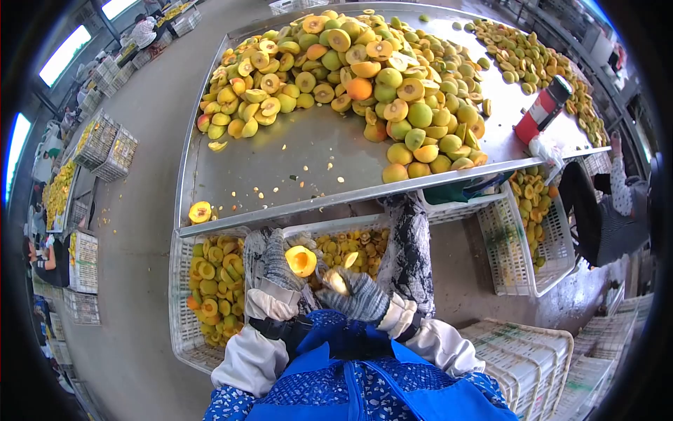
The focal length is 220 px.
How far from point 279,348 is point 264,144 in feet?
1.588

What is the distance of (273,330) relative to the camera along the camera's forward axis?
0.961 ft

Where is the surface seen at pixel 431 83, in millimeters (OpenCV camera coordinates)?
(233, -301, 428)

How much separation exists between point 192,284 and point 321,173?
64.8cm

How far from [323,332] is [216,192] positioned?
429 mm

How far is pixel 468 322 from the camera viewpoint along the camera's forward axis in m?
0.678

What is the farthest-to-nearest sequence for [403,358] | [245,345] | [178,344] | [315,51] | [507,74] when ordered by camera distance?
[507,74] → [178,344] → [315,51] → [245,345] → [403,358]

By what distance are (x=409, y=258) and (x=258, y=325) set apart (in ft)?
1.056

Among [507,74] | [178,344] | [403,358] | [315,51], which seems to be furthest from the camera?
[507,74]

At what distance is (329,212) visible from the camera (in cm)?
87.1

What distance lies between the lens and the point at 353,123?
1.797ft

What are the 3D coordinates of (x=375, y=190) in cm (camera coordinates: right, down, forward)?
(7.8, -3.2, 41.7)

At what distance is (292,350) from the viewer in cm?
31.7

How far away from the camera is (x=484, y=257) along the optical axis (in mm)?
769

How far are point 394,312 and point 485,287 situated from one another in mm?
740

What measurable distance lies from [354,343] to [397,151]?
16.19 inches

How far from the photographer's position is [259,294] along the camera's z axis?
30.4 centimetres

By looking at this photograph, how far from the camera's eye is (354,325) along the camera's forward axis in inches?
15.20

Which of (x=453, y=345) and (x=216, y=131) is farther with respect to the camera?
(x=216, y=131)

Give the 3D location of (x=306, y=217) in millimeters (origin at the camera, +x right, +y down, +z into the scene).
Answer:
(-105, 36, 779)

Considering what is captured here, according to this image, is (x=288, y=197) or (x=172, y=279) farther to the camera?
(x=172, y=279)

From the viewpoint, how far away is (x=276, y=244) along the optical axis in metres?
0.357
